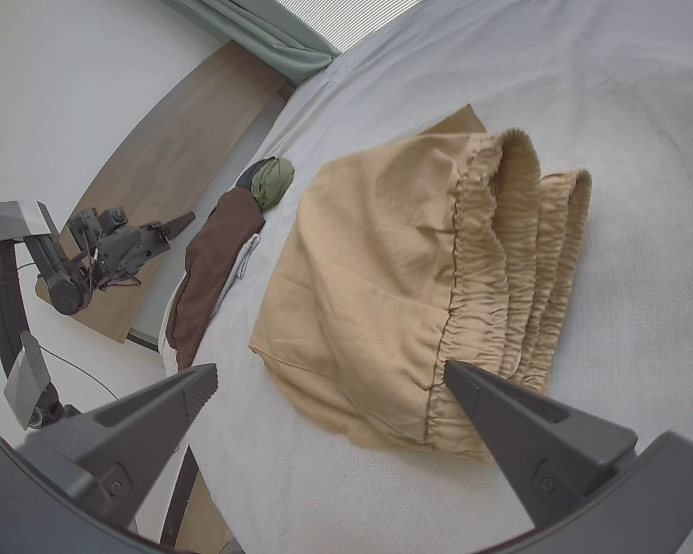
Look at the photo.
The z-distance from the camera to the spot at (433, 265) is 139 mm.
The spot at (534, 328) and the spot at (344, 427) differ in depth, and the closer of them is the spot at (534, 328).
Of the pair the spot at (318, 103) and the spot at (273, 431), the one farther out is the spot at (318, 103).
The distance between the camera and the spot at (433, 326) comes out to 116 mm.
The z-distance from the camera to the spot at (163, 243) is 305 mm.
Measured point to point, the spot at (534, 328) and the spot at (433, 265) are 63 mm apart.
Between the spot at (344, 427) and the spot at (163, 243), the distance is 343 mm.
